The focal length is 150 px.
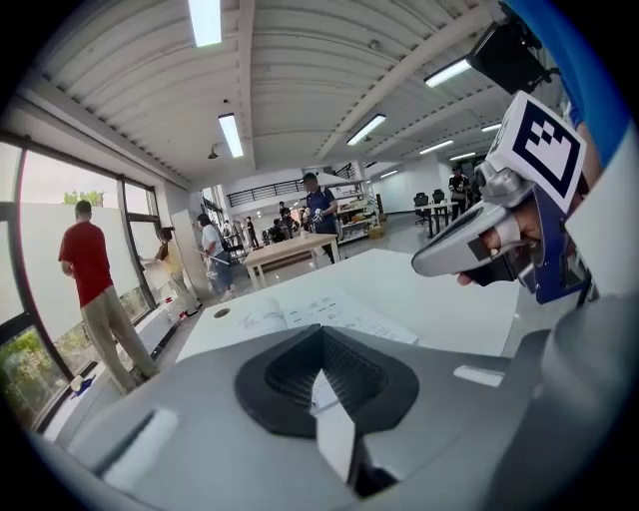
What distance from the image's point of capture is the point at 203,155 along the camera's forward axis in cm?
231.1

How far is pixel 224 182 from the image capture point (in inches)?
135.50

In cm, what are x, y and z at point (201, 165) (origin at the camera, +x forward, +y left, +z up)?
(263.1, 271.7, 204.0)

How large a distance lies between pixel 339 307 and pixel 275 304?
0.153 m

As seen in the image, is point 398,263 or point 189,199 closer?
point 398,263

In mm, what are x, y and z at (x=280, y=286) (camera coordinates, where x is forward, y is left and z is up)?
(556, 151, -125)

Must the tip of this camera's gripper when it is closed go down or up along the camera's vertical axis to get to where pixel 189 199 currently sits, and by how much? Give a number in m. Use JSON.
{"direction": "up", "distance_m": 1.519}

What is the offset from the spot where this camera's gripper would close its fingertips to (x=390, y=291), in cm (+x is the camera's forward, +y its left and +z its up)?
(26.1, -17.9, -4.7)

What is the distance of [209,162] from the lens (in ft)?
8.781

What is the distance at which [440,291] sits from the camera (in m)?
0.314

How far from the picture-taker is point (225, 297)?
255.4 centimetres

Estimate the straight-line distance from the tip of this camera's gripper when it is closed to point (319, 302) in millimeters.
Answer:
289

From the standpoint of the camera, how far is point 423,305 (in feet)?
0.954

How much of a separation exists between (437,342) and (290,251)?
55.05 inches

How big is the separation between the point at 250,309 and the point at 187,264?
3181mm

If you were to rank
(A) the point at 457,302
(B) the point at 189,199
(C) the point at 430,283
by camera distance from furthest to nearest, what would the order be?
1. (B) the point at 189,199
2. (C) the point at 430,283
3. (A) the point at 457,302

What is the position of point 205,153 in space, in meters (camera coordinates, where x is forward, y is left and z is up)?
(2.278, 2.322, 2.047)

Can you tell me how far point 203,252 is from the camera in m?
2.666

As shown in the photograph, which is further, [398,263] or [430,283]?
[398,263]

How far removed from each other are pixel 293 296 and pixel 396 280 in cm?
31.8

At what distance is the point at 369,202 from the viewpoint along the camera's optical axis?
4.580 meters

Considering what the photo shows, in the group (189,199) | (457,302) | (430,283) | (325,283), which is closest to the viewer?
(457,302)

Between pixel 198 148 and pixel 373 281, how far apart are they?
3.581 meters

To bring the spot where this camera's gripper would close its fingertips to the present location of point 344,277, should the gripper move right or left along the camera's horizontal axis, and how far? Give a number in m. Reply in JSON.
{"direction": "right", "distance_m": 0.079}

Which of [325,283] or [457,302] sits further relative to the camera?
[325,283]

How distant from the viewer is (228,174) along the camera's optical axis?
3.425 metres

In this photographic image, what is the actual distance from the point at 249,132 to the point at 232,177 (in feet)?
6.088
